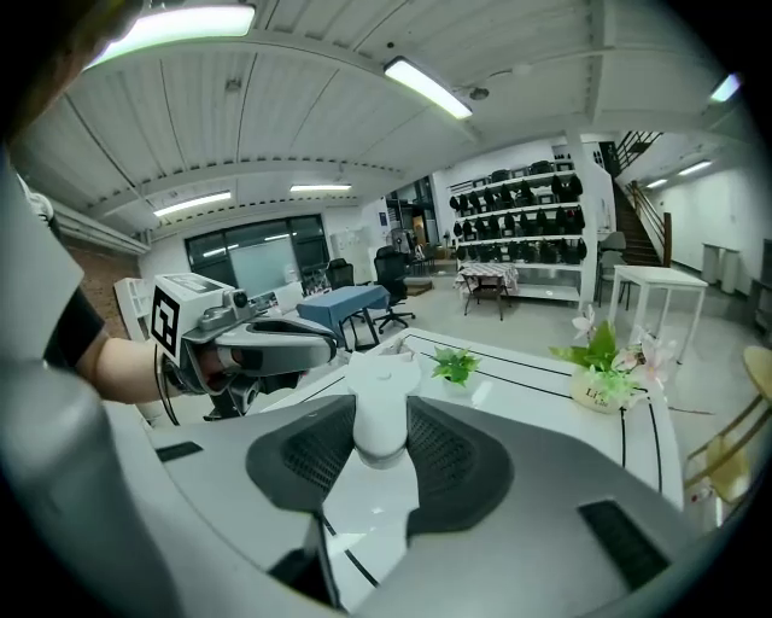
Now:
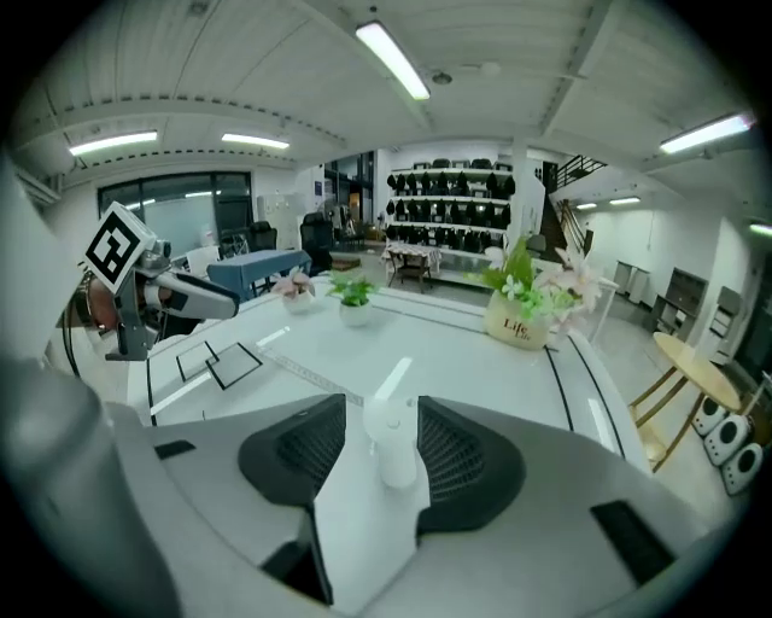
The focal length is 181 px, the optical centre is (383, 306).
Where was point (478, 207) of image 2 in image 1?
[548, 214]
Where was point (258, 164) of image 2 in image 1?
[326, 206]
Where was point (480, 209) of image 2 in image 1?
[551, 216]
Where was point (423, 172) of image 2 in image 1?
[484, 187]
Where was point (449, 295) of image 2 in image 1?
[530, 311]
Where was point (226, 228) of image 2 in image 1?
[305, 265]
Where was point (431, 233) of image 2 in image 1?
[503, 249]
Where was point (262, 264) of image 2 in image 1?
[347, 304]
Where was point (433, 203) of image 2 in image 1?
[500, 217]
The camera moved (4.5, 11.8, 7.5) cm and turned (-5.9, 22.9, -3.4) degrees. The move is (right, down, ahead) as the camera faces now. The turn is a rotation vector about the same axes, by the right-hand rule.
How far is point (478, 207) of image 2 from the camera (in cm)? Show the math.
Match in image 1: (548, 214)
Lens distortion: too large to triangulate
Depth ~ 234.5 cm
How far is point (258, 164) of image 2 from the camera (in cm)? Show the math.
Match in image 1: (326, 206)
Lens distortion: too large to triangulate
Depth ~ 318.9 cm
